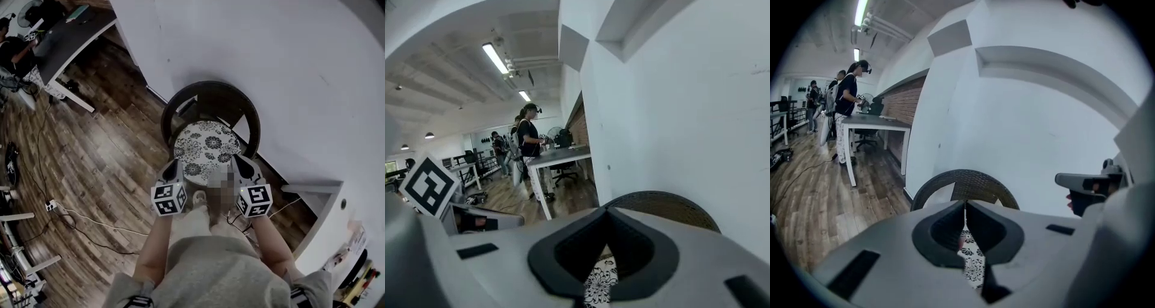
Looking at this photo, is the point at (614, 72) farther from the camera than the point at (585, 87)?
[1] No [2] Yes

1

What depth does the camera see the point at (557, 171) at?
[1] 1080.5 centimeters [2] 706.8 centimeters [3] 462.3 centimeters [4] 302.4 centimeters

4

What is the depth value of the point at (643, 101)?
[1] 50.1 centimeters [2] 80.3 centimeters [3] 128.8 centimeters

1

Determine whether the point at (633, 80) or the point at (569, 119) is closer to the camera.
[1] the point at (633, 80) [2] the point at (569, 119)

1

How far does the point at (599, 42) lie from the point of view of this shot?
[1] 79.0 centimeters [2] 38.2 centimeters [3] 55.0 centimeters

3

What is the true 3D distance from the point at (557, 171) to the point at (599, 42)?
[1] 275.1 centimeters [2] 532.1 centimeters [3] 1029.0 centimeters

1

